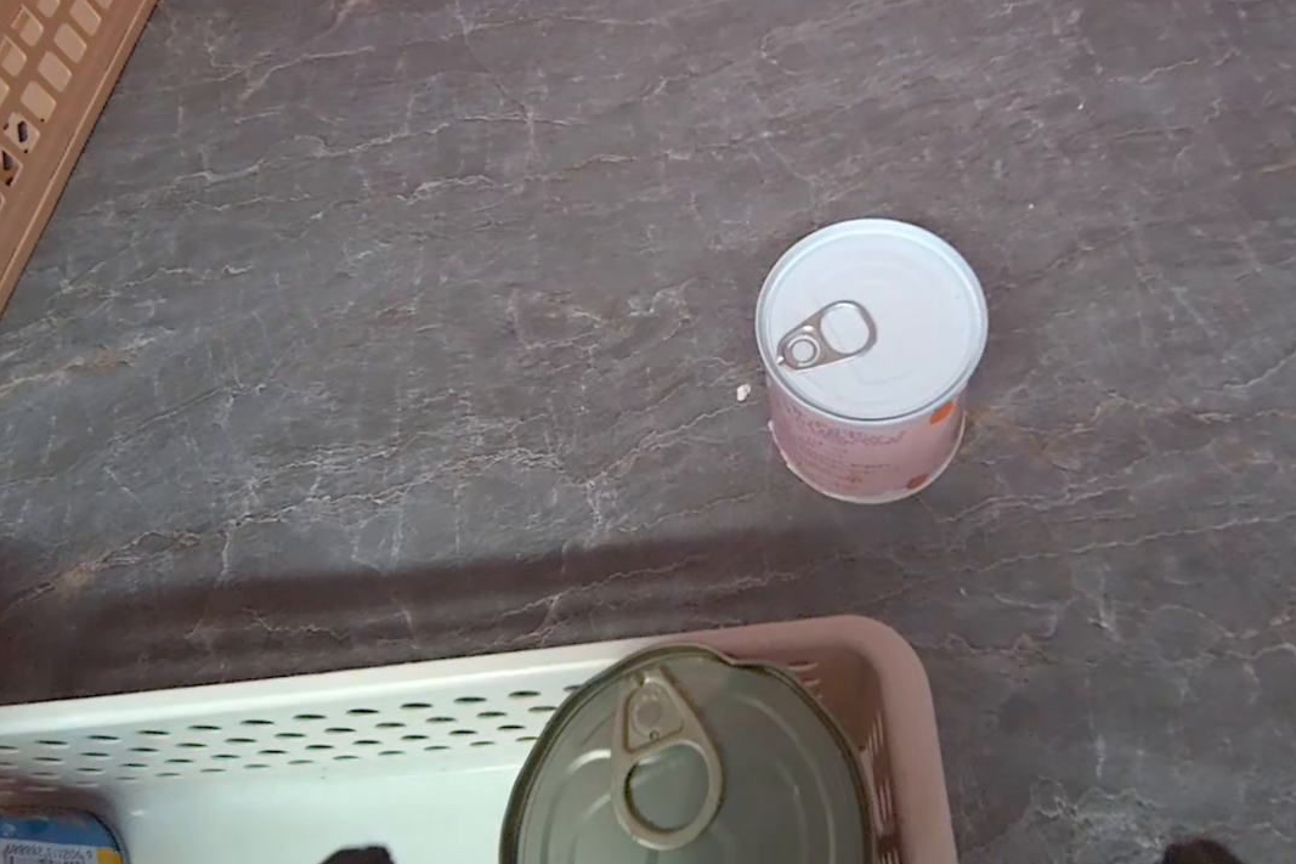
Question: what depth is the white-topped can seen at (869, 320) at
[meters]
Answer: 0.270

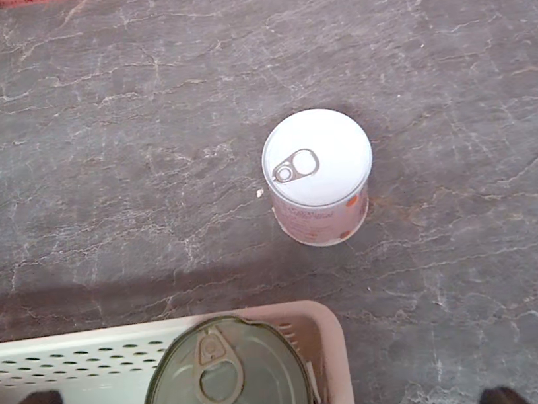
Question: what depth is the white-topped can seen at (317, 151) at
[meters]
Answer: 0.310

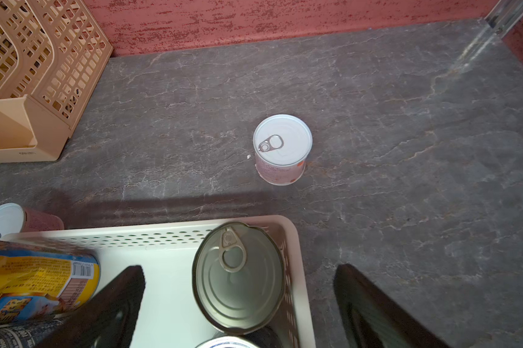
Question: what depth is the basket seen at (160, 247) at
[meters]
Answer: 0.280

